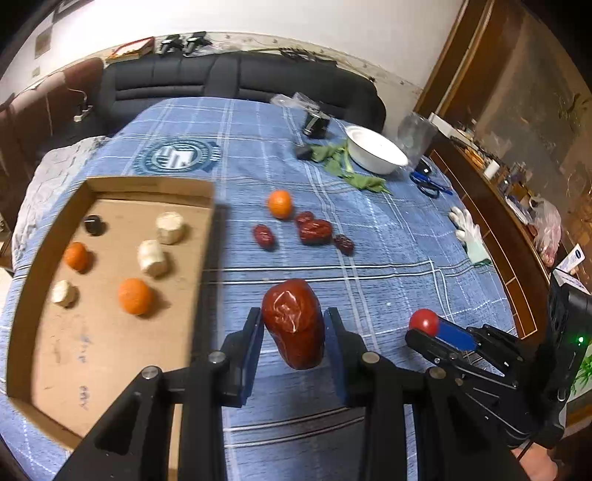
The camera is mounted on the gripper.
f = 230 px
For the spot at (451, 208) and the table at (388, 237), whose distance to the camera is larger?
spot at (451, 208)

Give me the range from the camera to the cardboard tray at (185, 259). [cm] Digits only.
21.4

Need the closer of the large red date at (294, 327) and the spot at (121, 278) to the camera.
large red date at (294, 327)

Who's farther from the camera here, the spot at (243, 430) or the spot at (327, 341)?
spot at (243, 430)

